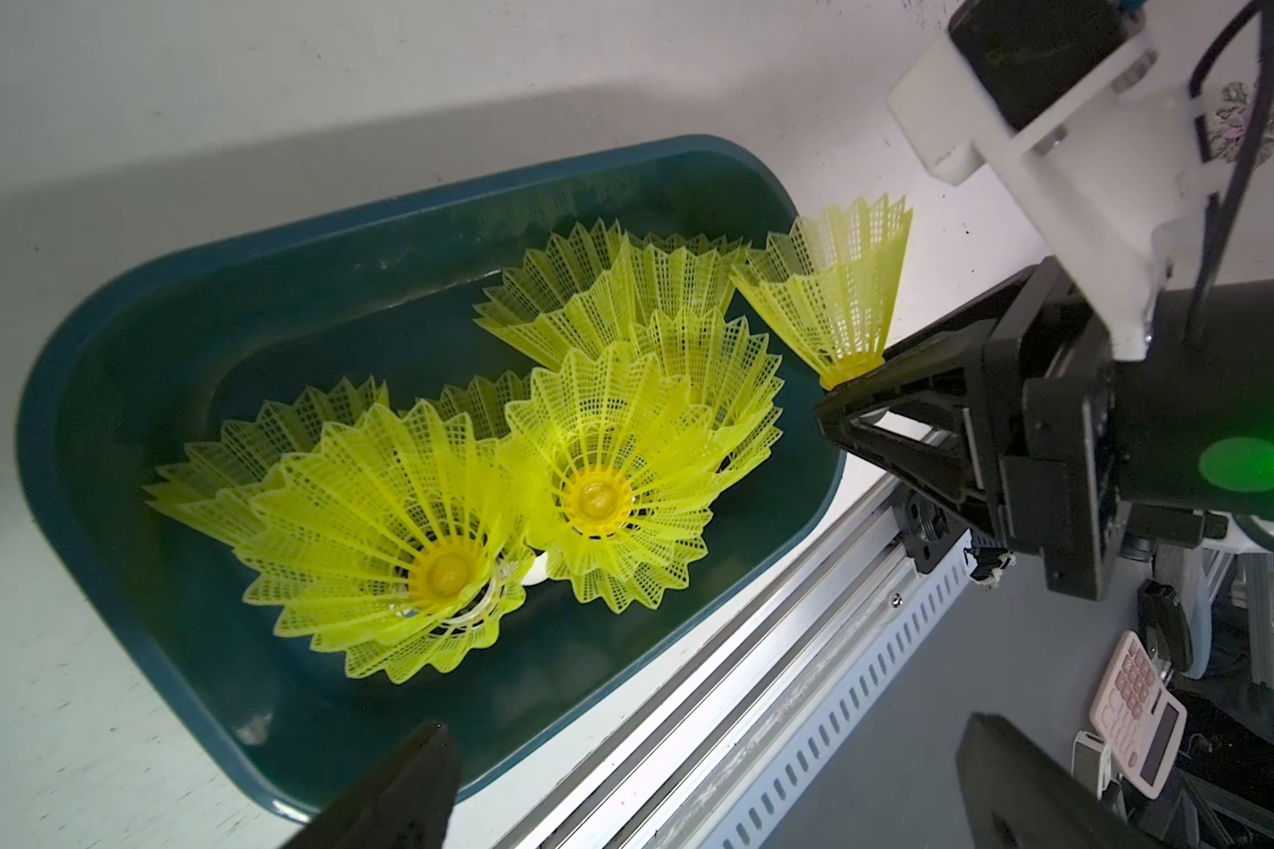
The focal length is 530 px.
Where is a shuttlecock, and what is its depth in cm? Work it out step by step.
Location: (388, 558)
Opposite edges: (344, 425), (416, 671)
Size in the image = √((416 − 344)² + (671 − 425)²) = 256 px
True size ≈ 7.4 cm
Depth = focal length × true size / size in the image = 530 × 7.4 / 256 = 15.3 cm
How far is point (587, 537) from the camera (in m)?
0.17
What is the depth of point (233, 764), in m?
0.14
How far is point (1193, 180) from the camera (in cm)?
12.7
